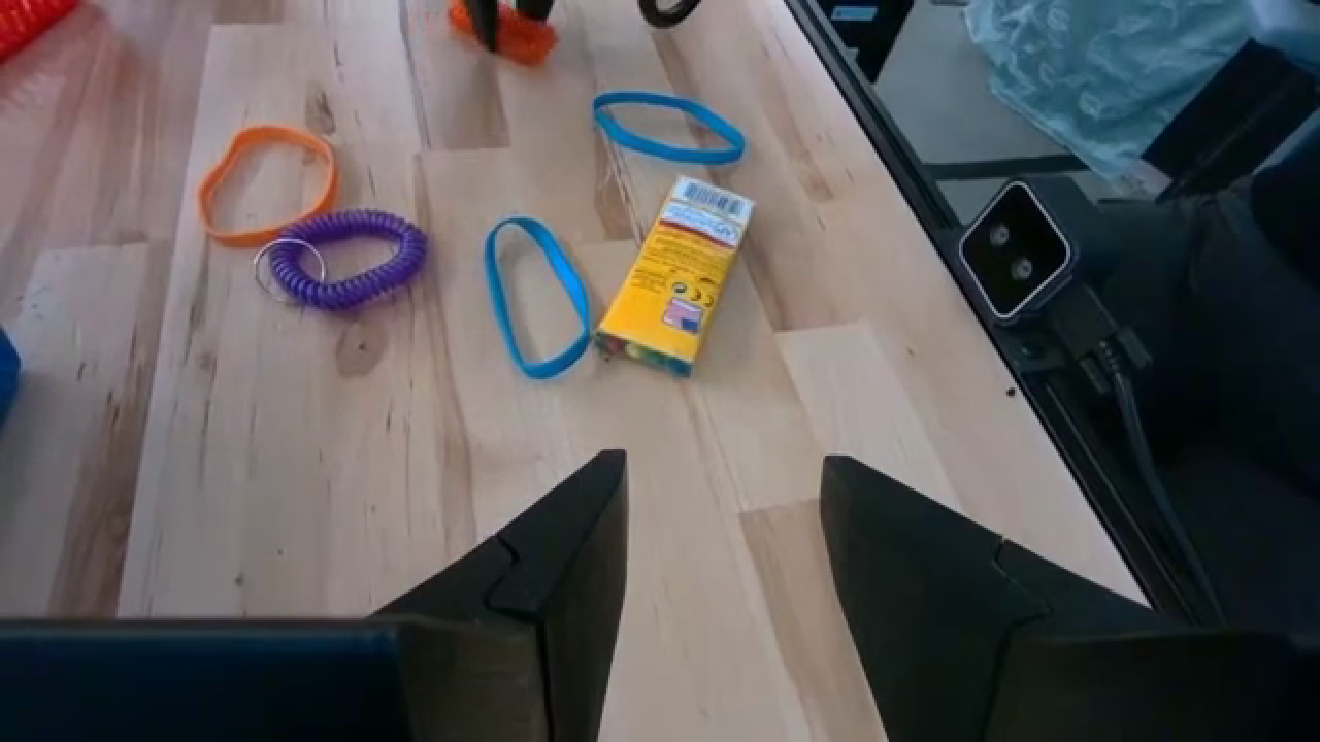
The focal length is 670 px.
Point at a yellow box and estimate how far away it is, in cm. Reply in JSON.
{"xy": [652, 328], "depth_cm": 24.4}
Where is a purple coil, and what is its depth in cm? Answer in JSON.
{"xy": [364, 223], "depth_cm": 26.1}
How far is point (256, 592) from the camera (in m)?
0.19
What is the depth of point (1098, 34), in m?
1.77
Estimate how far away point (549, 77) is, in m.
0.34
